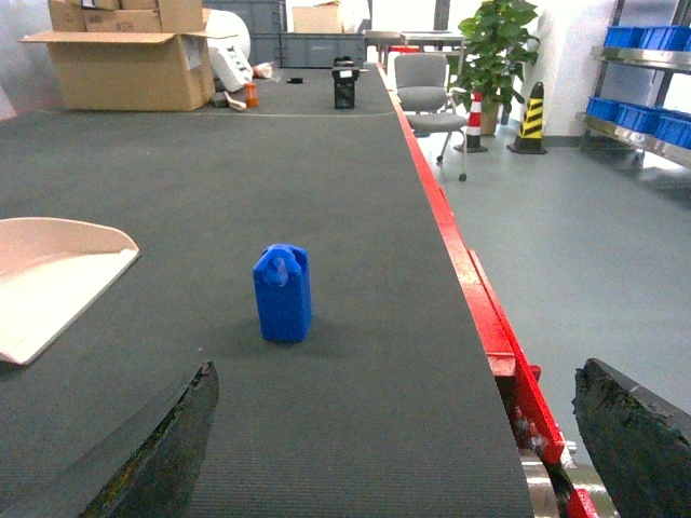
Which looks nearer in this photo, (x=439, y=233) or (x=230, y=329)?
(x=230, y=329)

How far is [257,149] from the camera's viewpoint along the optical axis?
3.685 feet

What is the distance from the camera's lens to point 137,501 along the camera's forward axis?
7.0 centimetres

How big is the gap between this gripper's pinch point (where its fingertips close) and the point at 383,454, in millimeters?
268

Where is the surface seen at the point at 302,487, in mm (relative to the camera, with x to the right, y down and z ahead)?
(-37, 161, 318)

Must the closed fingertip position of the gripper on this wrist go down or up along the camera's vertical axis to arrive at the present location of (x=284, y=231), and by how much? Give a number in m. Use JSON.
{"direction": "up", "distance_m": 0.082}

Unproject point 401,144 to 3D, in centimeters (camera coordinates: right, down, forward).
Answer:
(13.1, -33.6, 117.1)

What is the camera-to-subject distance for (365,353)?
1.428 ft

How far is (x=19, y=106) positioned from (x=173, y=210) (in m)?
1.23

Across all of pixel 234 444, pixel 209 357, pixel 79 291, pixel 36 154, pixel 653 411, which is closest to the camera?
pixel 653 411

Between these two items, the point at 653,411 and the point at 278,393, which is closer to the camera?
the point at 653,411

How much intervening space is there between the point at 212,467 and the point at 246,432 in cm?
3.7

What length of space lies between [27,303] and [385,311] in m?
0.42

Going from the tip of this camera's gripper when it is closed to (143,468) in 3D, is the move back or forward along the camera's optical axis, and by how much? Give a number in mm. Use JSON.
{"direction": "back", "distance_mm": 30}

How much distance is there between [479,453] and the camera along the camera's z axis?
0.34 m

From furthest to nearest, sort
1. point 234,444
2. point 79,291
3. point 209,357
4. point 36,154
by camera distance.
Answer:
point 36,154, point 79,291, point 209,357, point 234,444

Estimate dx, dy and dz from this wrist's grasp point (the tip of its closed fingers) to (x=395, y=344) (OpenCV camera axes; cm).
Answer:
(3.5, 5.6, 34.6)

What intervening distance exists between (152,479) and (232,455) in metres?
0.29

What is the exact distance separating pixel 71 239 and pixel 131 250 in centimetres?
7.8

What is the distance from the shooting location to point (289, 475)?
0.33 metres

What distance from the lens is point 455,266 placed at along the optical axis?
599 millimetres

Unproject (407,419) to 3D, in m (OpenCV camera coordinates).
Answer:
(0.046, 0.128, 0.366)

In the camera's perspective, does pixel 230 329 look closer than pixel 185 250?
Yes

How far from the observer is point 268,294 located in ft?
1.39

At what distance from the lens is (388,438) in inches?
13.81

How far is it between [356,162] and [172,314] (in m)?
0.65

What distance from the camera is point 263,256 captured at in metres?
0.41
